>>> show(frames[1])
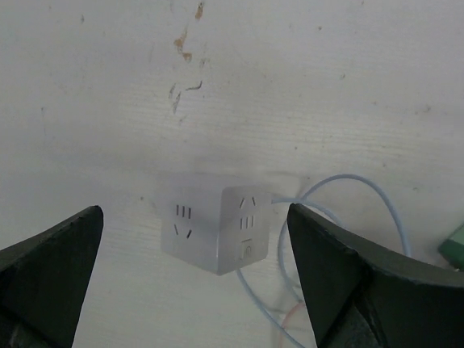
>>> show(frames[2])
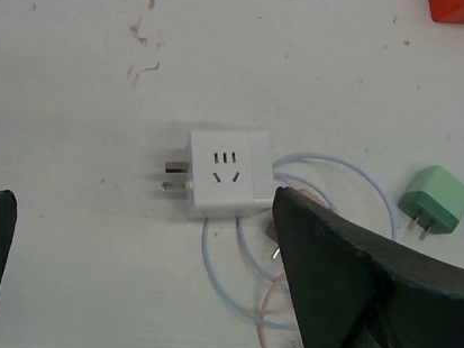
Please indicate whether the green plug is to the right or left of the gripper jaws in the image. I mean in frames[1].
right
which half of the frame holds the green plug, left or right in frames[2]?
right
